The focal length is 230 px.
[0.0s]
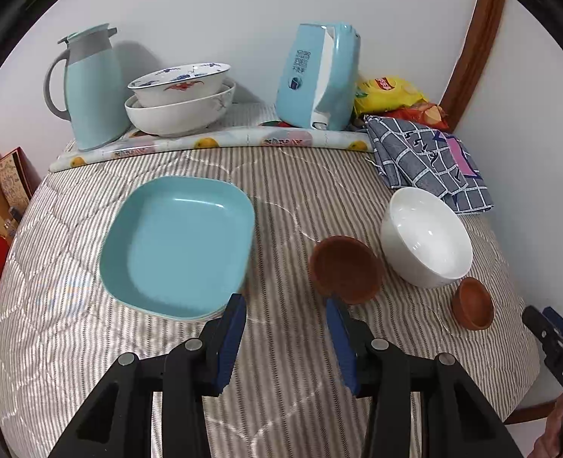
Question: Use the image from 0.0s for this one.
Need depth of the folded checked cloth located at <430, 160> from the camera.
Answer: 33.7 cm

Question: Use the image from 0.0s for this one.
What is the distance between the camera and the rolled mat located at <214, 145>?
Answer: 32.3 cm

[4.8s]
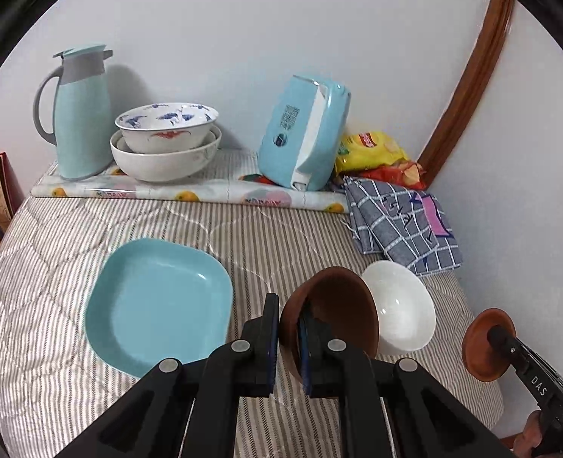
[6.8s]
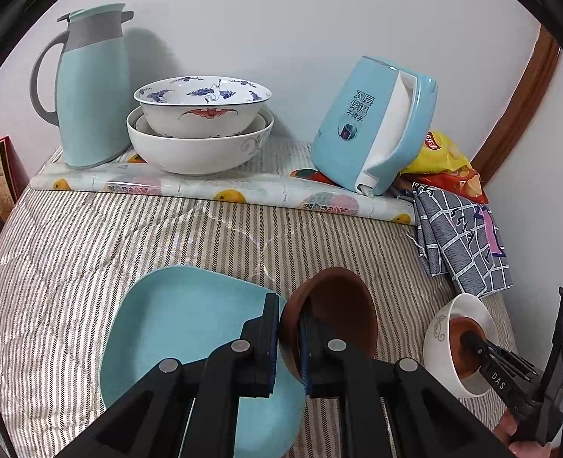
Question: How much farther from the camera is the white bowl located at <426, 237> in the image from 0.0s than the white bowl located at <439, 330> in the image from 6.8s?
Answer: 8.2 cm

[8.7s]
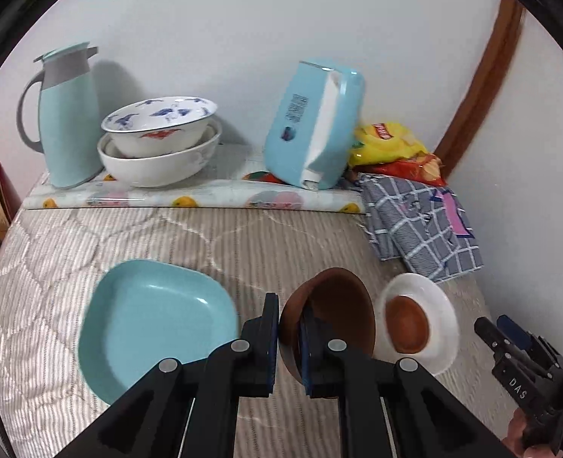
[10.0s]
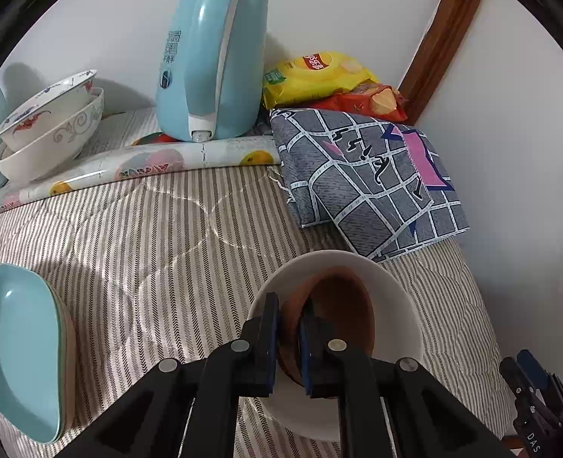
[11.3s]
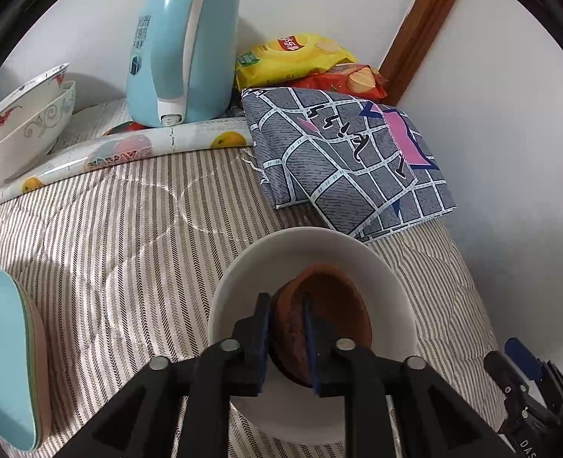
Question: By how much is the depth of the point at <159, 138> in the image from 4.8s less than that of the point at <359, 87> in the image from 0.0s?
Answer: 13.9 cm

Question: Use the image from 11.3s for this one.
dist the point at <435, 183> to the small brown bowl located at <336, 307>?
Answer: 25.5 cm

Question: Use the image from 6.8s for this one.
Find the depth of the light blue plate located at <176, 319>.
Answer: 15.7 cm

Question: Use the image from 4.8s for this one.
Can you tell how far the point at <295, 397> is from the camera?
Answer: 18.9 cm

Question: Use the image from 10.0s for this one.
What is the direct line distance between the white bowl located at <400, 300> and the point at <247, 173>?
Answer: 20.3 cm

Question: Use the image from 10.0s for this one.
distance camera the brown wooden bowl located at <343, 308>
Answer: 12.6 cm

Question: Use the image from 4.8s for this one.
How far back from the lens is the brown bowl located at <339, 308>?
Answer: 12.8 cm

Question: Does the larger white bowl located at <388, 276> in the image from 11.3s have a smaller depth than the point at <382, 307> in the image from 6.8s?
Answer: yes

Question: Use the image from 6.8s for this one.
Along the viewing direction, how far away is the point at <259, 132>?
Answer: 24.0 cm

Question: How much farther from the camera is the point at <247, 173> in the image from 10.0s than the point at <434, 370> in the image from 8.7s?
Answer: 9.2 cm

